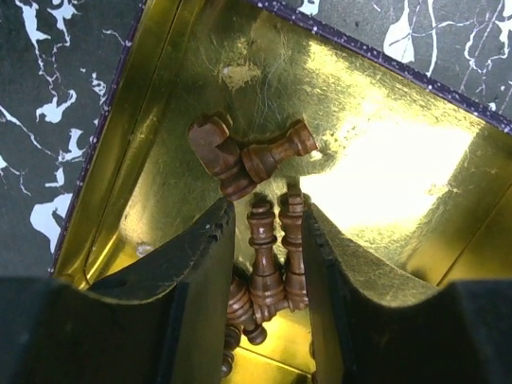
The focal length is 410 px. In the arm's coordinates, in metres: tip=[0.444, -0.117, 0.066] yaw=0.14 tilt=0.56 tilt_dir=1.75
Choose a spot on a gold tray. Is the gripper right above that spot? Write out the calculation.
Gold tray: pixel (465, 200)
Going straight down, the gripper lands at: (268, 180)
Offset right in the image ~ 0.091 m
Offset up in the image ~ -0.014 m
Image right, in the arm's axes = (cos(yaw), sin(yaw)) = (cos(0.14), sin(0.14)) = (0.990, 0.140)
Image up, in the arm's axes = (-sin(yaw), cos(yaw)) = (-0.140, 0.990)
Move = offset right * image right + offset up * image up = 0.091 * (0.990, 0.140) + (-0.014) * (-0.140, 0.990) = (0.092, -0.001) m
Goal = tip + move = (0.444, -0.117) + (0.092, -0.001) = (0.536, -0.118) m
Distance to move = sqrt(0.092**2 + (-0.001)**2) = 0.092 m
Lined up (within 0.02 m)? 0.092 >= 0.02, so no
